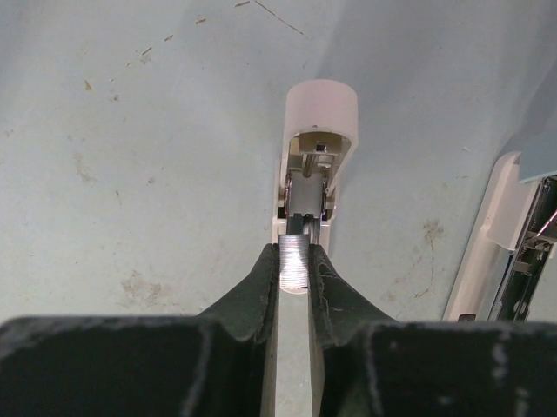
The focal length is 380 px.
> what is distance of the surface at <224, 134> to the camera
I'd estimate 0.172 m.
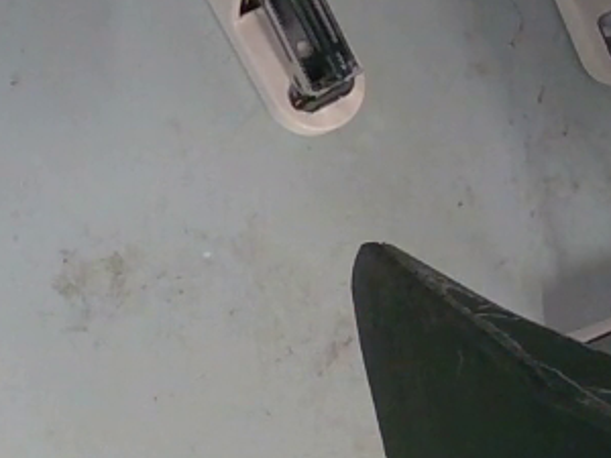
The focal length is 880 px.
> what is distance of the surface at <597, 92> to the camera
I'd estimate 0.277 m.
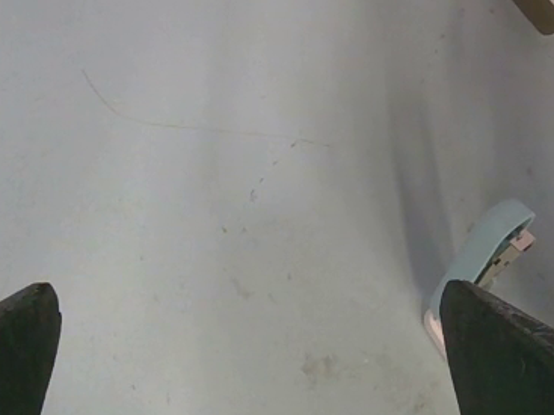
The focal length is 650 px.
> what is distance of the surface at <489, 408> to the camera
I'd estimate 0.118 m.
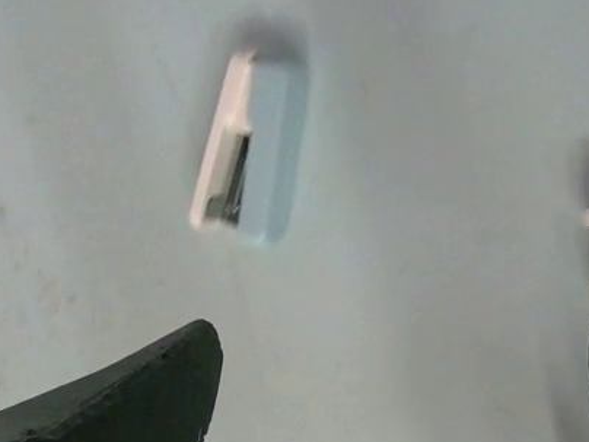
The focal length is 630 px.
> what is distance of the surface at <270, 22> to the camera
I'd estimate 0.375 m.
